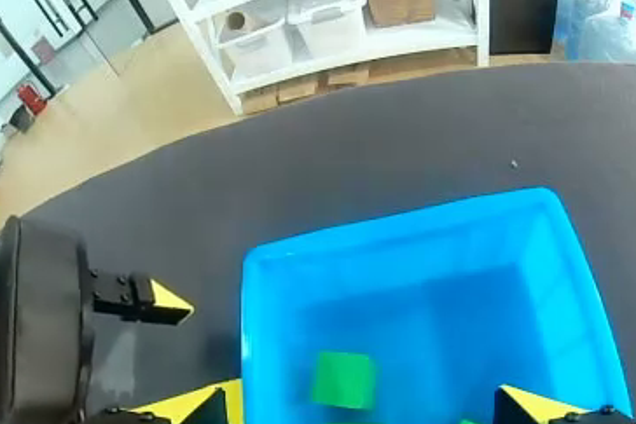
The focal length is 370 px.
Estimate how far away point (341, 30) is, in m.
1.198
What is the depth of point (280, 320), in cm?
21.2
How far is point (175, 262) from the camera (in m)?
0.291
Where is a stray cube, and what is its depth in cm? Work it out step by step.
Position in the image: (345, 384)
Edge pixels: (315, 376), (374, 383)
Apparent size = sqrt((374 - 315)^2 + (383 - 376)^2) = 59 px
True size: about 3.2 cm
Distance = focal length * true size / apparent size = 370 * 3.2 / 59 = 20.1 cm
